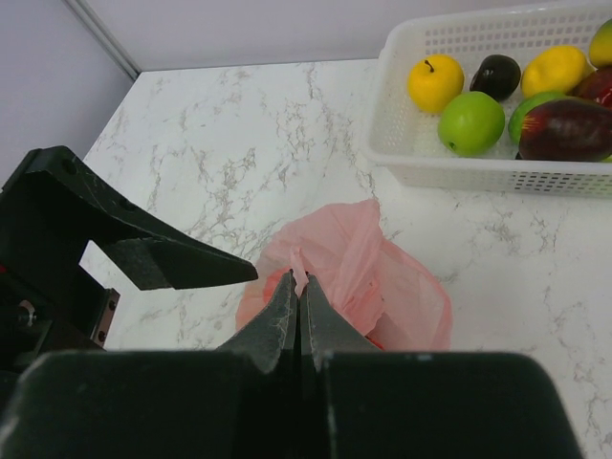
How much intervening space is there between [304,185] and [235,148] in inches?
6.95

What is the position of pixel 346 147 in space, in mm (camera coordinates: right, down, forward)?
(69, -134, 607)

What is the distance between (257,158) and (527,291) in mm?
456

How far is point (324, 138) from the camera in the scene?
24.91 inches

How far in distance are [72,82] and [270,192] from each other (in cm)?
59.8

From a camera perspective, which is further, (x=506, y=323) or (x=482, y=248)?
(x=482, y=248)

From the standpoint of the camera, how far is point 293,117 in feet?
2.239

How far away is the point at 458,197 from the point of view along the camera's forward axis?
50.4 cm

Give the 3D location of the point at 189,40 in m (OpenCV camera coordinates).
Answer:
(-0.254, -0.421, 0.822)

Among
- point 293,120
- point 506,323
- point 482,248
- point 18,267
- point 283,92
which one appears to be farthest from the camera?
point 283,92

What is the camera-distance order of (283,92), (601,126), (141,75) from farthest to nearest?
1. (141,75)
2. (283,92)
3. (601,126)

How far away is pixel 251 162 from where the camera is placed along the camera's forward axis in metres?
0.660

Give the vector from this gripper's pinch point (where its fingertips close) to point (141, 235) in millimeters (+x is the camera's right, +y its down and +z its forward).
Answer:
(-84, -18, 47)

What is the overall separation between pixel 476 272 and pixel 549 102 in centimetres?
20.0

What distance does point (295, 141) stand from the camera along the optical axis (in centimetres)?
65.1

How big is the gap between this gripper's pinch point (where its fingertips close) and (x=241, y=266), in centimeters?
7.6

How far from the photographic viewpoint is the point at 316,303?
0.110 m

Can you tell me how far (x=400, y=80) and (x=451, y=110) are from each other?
0.105 meters

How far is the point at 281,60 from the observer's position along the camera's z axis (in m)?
0.790

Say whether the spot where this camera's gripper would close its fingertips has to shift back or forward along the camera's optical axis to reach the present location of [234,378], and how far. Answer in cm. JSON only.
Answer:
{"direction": "back", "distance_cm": 11.4}

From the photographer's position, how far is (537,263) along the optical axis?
17.02 inches

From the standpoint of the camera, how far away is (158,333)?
1.811 ft

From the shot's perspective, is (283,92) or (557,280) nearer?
(557,280)

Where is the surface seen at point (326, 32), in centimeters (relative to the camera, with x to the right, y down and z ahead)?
(4.2, -37.1, 69.8)

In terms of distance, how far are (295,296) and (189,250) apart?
106 millimetres

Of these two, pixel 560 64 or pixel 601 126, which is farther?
pixel 560 64

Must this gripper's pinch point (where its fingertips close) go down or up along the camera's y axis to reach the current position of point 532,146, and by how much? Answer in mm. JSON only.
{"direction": "up", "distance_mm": 109}
